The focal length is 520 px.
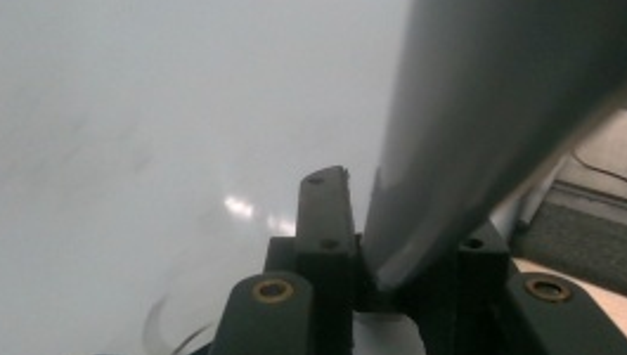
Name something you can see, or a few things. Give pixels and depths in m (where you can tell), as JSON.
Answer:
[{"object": "board", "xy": [69, 76], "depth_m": 0.177}, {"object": "dark marker", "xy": [543, 41]}]

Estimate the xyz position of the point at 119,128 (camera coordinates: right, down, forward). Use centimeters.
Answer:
(-6.0, -1.5, 16.1)

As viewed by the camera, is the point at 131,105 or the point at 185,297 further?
the point at 131,105

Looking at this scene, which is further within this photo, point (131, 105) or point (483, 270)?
point (131, 105)

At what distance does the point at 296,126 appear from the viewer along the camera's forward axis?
139 millimetres

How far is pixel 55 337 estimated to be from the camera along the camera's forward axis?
0.14 metres

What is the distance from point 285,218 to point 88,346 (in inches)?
2.49

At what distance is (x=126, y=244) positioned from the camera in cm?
14.5

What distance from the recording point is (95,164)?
0.16m

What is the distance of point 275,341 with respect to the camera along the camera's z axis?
0.06 m

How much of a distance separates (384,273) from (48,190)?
12.1 centimetres

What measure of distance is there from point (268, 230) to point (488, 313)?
67mm

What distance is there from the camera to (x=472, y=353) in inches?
3.00

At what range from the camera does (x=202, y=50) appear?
160 millimetres

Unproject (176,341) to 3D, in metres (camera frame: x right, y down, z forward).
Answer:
(-0.034, 0.041, 0.129)

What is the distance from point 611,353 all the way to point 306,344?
0.04m

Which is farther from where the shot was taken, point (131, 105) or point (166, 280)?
point (131, 105)

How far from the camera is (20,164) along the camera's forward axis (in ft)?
0.56
